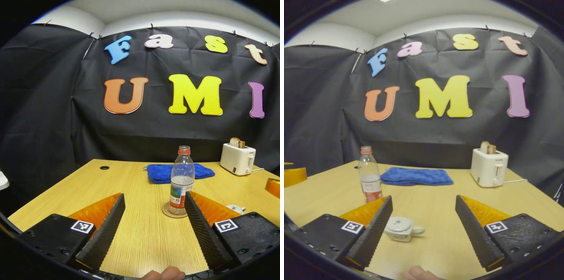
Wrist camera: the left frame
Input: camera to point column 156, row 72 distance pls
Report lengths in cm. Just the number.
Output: 71.6
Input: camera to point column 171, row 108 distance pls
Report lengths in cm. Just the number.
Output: 71.8
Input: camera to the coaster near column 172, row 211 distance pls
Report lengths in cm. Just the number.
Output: 28.7
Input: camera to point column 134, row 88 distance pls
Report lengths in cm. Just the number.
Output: 74.3
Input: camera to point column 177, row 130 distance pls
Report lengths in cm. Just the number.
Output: 71.9
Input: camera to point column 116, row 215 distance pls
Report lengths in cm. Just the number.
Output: 11.1
